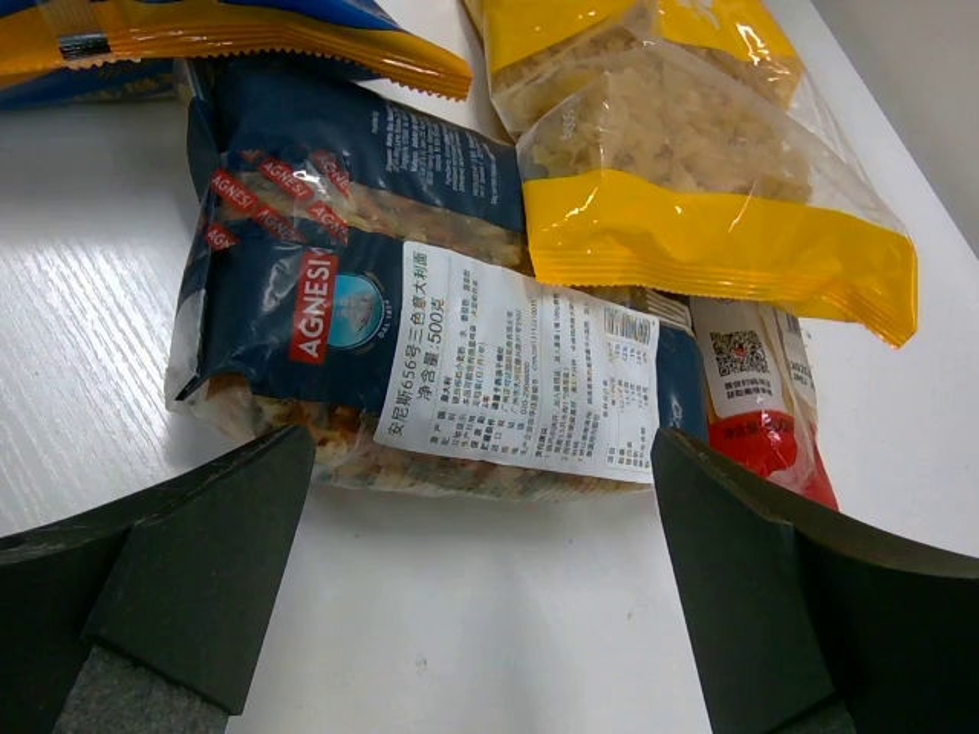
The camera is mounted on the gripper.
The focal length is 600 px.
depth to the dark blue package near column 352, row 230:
6 inches.
